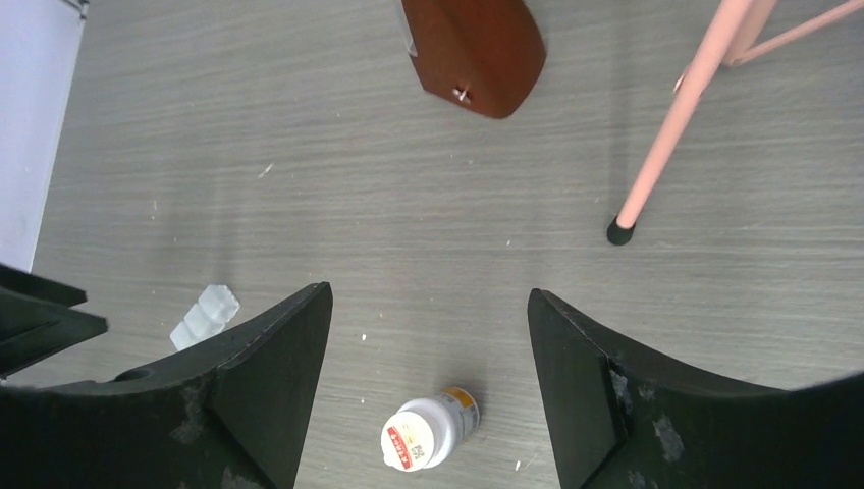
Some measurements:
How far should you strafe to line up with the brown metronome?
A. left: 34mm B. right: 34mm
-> B.
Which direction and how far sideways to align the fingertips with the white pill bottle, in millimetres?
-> right: 2mm
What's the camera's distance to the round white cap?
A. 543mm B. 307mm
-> B.
